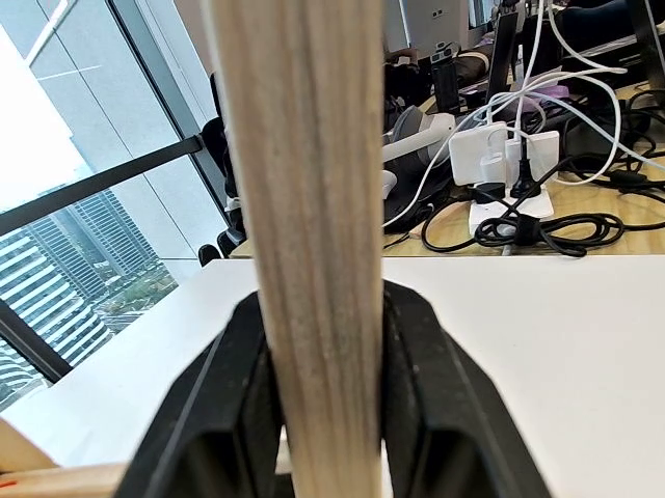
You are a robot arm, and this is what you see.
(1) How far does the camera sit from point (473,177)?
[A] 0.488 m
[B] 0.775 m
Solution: A
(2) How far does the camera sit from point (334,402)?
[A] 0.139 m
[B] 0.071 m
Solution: B
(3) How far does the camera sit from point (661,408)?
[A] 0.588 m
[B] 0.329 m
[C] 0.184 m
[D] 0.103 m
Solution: C
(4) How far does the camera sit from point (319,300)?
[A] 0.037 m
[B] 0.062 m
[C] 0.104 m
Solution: B
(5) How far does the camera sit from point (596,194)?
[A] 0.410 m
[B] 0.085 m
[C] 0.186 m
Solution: A
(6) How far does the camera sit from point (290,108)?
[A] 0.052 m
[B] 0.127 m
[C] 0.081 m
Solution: A
